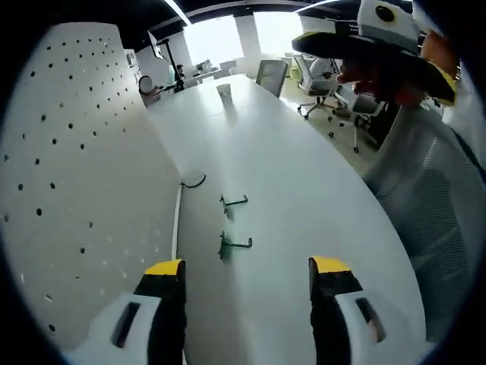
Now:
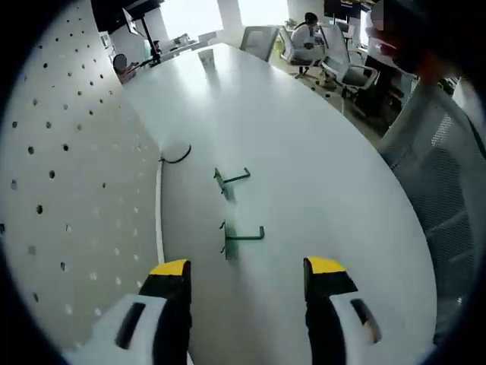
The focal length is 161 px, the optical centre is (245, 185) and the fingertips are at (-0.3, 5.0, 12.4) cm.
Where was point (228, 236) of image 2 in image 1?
[224, 242]
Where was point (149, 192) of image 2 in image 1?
[170, 210]
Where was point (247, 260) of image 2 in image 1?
[237, 263]
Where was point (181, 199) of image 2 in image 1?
[194, 218]
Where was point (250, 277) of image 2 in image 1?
[238, 279]
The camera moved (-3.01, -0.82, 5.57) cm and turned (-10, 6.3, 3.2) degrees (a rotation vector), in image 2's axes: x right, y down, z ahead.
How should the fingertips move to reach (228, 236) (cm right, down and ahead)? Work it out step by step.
In image 1: (224, 242)
Lens distortion: too large to triangulate
Depth ≈ 17.0 cm
Right of the camera ≈ -1.9 cm
Down from the camera ≈ 5.5 cm
Offset = (right, down, depth) − fingertips = (-1.9, 5.5, 17.0) − (-0.3, 5.0, 12.4) = (-1.6, 0.5, 4.6) cm
If I closed now, would that point be between the fingertips? no
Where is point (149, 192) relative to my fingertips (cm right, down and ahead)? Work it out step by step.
In image 1: (170, 210)
Lens distortion: too large to triangulate
Depth ≈ 18.6 cm
Right of the camera ≈ -12.7 cm
Down from the camera ≈ 0.8 cm
Offset = (right, down, depth) − fingertips = (-12.7, 0.8, 18.6) − (-0.3, 5.0, 12.4) = (-12.4, -4.2, 6.2) cm
If I closed now, would that point be between the fingertips? no
